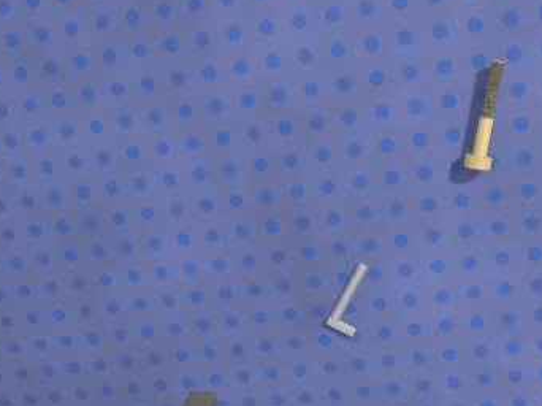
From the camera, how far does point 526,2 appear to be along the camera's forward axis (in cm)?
21.3

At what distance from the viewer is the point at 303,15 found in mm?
237

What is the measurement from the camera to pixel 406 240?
24.4 centimetres

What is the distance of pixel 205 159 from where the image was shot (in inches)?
10.25

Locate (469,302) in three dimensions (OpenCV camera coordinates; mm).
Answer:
(93, 46, 242)

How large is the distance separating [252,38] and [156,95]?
5.3 cm

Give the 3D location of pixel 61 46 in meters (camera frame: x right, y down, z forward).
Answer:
(-0.094, -0.071, 0.267)

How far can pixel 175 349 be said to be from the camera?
0.931 feet

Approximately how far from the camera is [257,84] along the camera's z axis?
0.25m

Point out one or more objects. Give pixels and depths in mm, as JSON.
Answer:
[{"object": "hex key", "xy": [344, 302], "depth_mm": 253}, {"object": "bolt", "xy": [485, 122], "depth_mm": 218}]

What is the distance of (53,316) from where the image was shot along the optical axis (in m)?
0.30

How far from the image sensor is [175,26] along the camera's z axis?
25.2 centimetres
